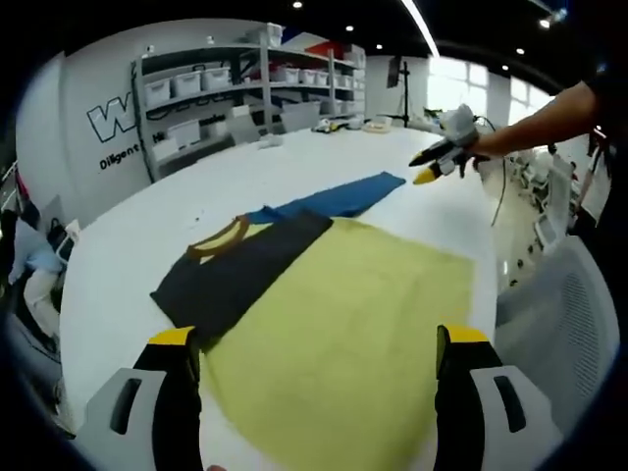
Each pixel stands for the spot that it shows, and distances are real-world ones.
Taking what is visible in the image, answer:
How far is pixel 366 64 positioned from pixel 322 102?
2.42m

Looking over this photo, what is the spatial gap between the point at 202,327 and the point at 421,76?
250.06 inches

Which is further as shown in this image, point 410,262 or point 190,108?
point 190,108

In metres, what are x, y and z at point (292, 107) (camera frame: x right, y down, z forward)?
(-0.322, -1.612, 2.277)

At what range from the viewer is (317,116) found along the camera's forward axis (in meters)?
1.65

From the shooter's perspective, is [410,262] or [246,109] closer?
[410,262]

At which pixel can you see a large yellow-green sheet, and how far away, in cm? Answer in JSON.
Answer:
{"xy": [342, 334], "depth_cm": 21.2}

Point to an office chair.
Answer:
(559,304)

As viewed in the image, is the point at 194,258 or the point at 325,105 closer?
the point at 194,258

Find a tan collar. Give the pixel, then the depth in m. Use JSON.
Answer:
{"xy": [221, 238], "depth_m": 0.355}

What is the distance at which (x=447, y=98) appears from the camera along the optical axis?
379.1 cm

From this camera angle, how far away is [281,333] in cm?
21.4

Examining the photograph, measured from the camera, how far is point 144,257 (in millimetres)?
318

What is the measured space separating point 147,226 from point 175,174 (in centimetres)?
49.0

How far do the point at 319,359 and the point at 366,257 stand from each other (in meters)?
0.17

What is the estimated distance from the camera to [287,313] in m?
0.24

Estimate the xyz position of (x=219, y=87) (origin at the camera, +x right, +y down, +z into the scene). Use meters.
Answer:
(-1.034, -1.535, 1.594)

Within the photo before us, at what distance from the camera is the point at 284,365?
0.18 metres

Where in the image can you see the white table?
[128, 235]

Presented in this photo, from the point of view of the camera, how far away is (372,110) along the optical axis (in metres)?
4.40

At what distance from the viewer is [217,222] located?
409mm
